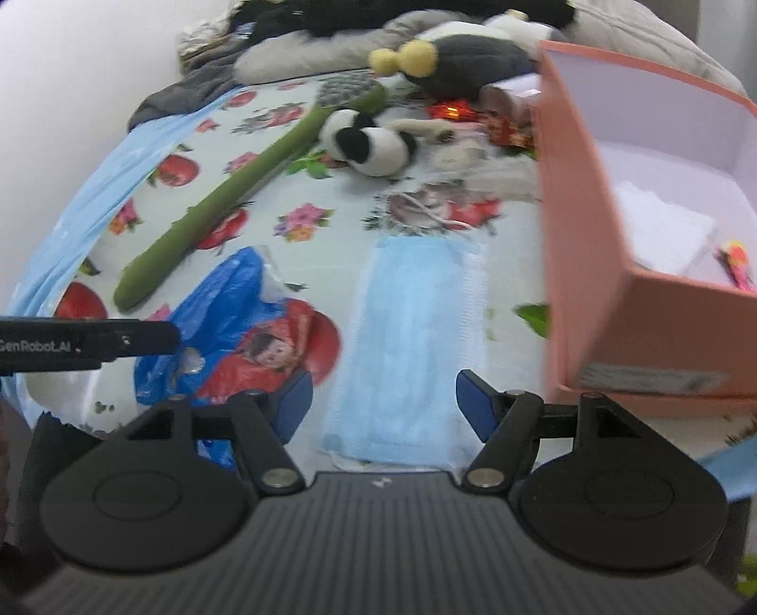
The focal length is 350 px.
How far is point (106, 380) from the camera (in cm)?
24.9
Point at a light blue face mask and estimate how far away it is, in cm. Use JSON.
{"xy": [416, 331], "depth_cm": 23.4}
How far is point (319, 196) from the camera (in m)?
0.349
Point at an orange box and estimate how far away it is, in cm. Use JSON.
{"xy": [674, 342], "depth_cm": 10.5}
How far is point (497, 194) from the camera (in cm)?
30.8
